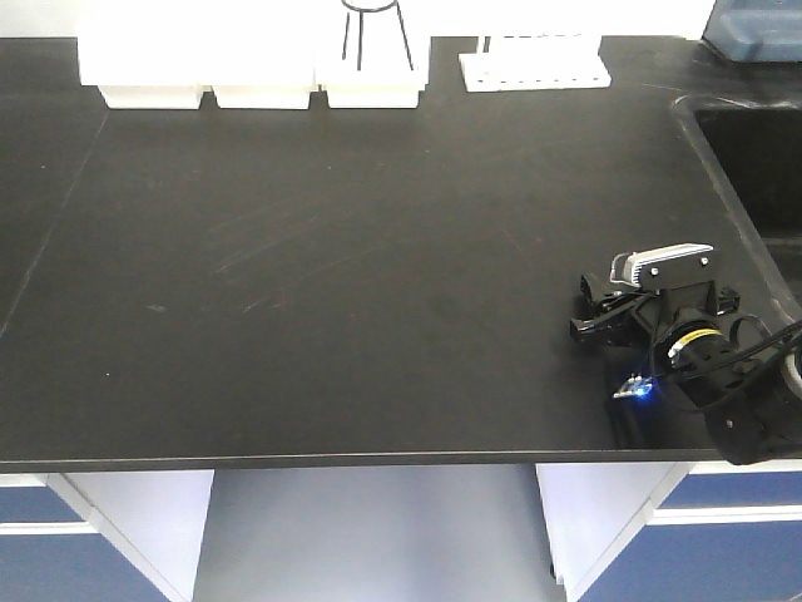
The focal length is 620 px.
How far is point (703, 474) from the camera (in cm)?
66.3
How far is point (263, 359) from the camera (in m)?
0.62
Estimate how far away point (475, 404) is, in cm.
58.9
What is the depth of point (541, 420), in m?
0.58
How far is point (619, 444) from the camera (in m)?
0.56
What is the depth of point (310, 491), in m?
1.33
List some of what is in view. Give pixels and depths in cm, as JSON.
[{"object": "black wire tripod stand", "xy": [360, 25], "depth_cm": 100.1}, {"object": "blue plastic container", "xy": [742, 30], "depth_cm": 96.5}, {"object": "white test tube rack", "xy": [562, 60], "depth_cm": 94.3}]
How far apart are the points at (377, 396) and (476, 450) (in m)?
0.11
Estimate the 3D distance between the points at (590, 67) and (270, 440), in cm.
73.9
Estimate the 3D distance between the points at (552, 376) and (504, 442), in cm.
8.9
